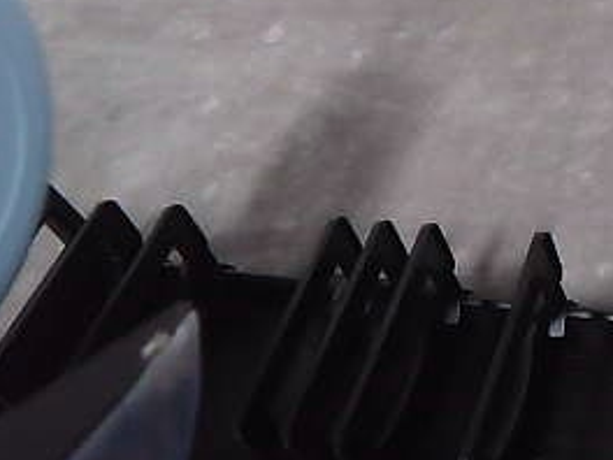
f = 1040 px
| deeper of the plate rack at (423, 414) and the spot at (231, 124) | spot at (231, 124) |
